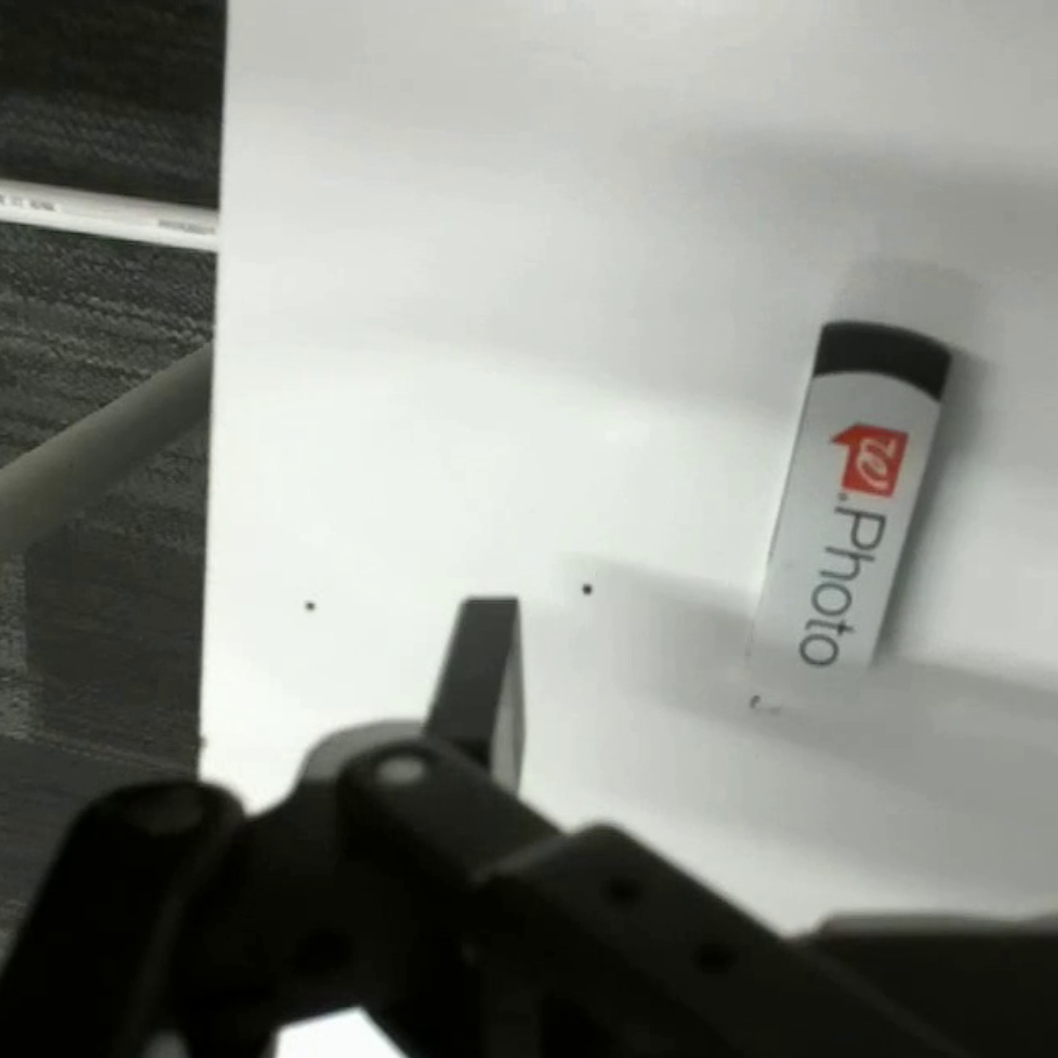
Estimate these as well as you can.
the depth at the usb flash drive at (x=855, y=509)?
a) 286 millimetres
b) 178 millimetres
b
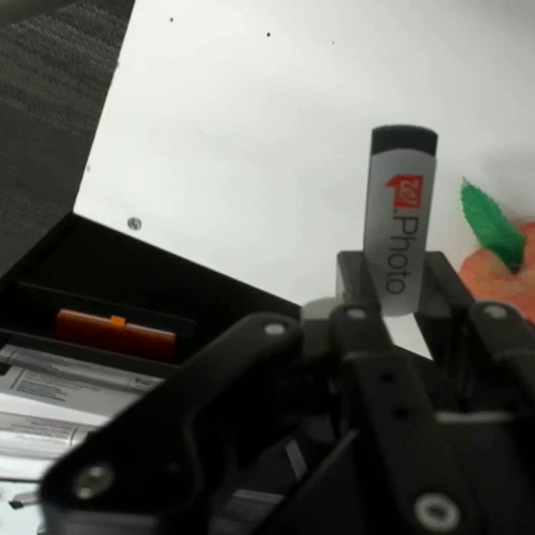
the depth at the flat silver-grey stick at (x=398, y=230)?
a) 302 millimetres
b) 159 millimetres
b
